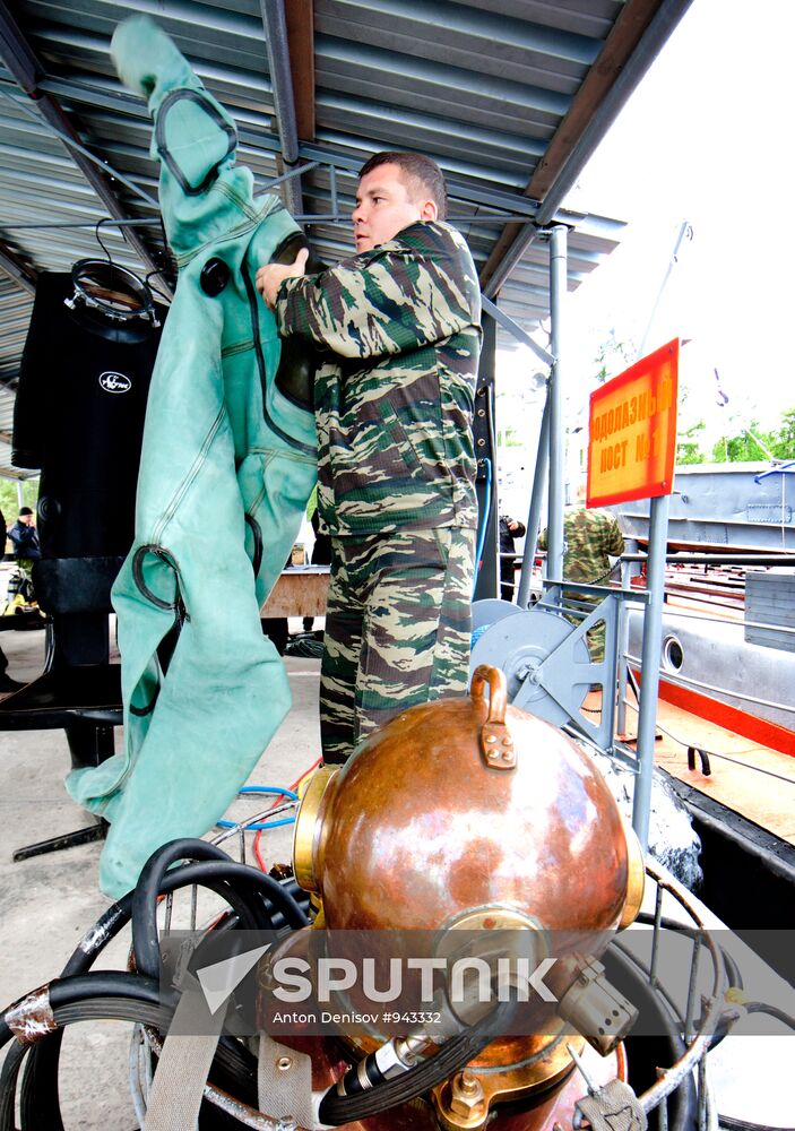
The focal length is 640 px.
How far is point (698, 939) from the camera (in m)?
0.906
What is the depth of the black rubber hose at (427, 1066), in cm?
53.9
